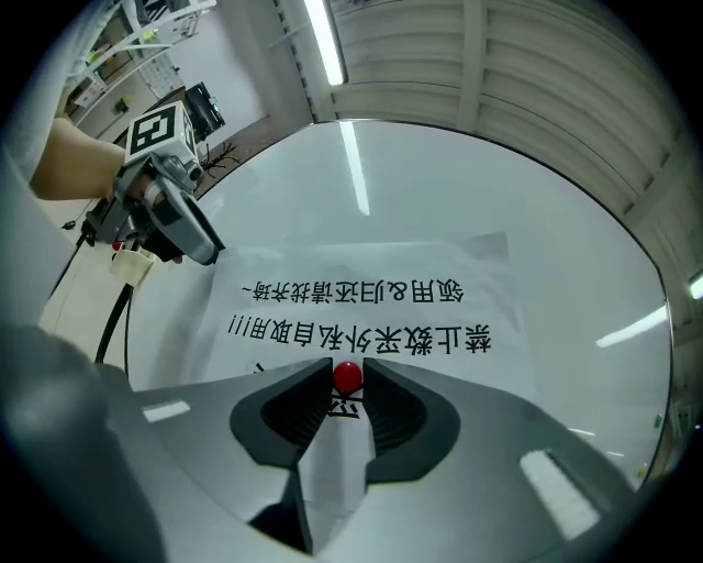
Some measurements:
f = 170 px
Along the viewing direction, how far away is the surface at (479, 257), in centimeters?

12.4 cm

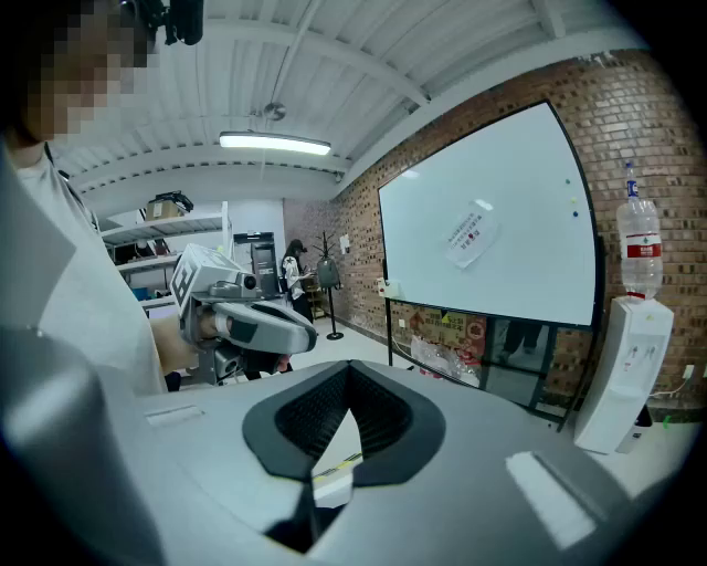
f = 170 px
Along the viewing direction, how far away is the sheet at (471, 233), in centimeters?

68.4 cm

